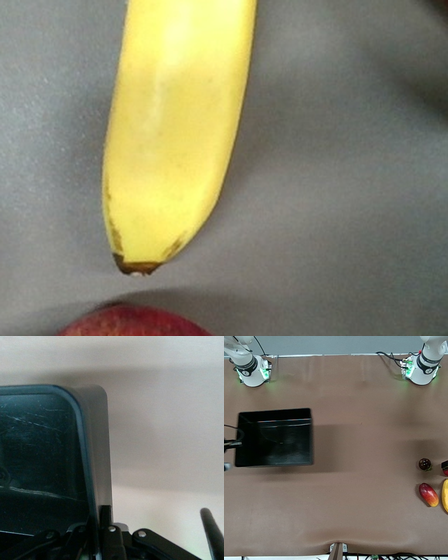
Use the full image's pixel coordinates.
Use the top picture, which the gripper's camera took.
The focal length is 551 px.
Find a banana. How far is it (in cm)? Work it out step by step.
Position in the image: (176, 81)
Edges: (117, 69), (246, 82)
Span in the image = √((246 − 117)² + (82 − 69)²) = 130 px
Actual span ≈ 3.5 cm
Depth = focal length × actual span / span in the image = 551 × 3.5 / 130 = 14.8 cm
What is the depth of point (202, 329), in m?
0.181
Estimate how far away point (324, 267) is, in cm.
18.5
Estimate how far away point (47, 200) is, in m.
0.185
